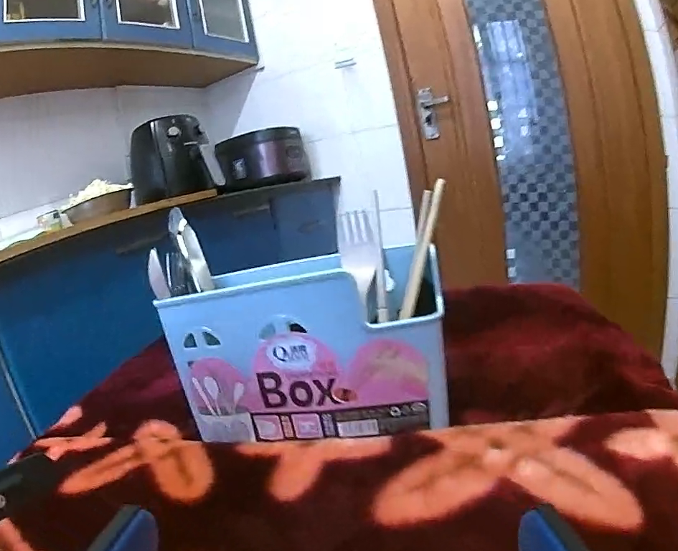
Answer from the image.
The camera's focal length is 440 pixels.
Q: how far behind the point at (313, 498), depth-wise, is the point at (348, 17) in mm?
A: Roughly 1202 millimeters farther from the camera.
Q: Which is closest to the camera between the point at (465, 407) and the point at (643, 135)?
A: The point at (465, 407), I think.
Q: How far into the scene is the point at (565, 235), counting from the camera in mm?
A: Roughly 1308 millimeters.
Q: How far away does the point at (567, 103) sit from the point where this was shot in mm?
A: It's 1191 millimeters away.
Q: Quick one: depth of the point at (176, 123) in mm?
A: Roughly 1197 millimeters from the viewpoint.
Q: need distance the point at (313, 498) to the point at (567, 103)
Answer in mm.
A: Approximately 1400 millimeters.
Q: Calculate the distance from the point at (348, 17) to the point at (176, 123). Answer in mm.
A: Roughly 731 millimeters.
